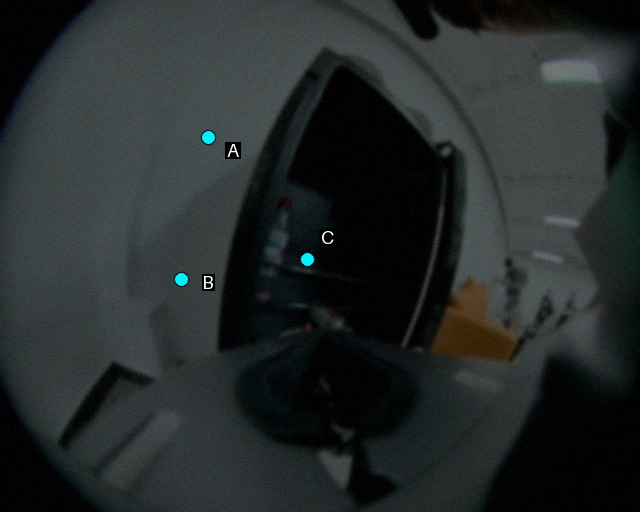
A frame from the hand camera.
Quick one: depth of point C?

In camera coordinates, point C has a depth of 50.3 centimetres.

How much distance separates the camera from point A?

In camera coordinates, point A has a depth of 36.1 centimetres.

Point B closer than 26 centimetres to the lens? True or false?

False.

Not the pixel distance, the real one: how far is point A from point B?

Point A and point B sit about 49.4 centimetres from each other.

